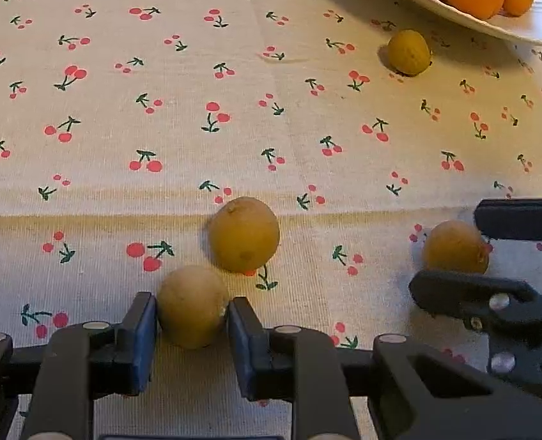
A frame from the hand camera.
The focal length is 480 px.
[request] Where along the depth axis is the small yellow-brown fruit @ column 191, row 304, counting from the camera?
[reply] I'd estimate 14.5 cm.
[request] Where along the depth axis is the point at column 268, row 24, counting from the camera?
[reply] The point at column 268, row 24 sits about 26.4 cm away.
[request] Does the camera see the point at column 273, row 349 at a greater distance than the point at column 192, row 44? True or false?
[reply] False.
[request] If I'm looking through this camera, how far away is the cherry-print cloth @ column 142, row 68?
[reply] 22.8 cm, roughly.
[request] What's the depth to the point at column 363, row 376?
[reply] The camera is 9.7 cm from the point at column 363, row 376.
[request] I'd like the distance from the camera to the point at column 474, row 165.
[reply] Roughly 23.8 cm from the viewpoint.
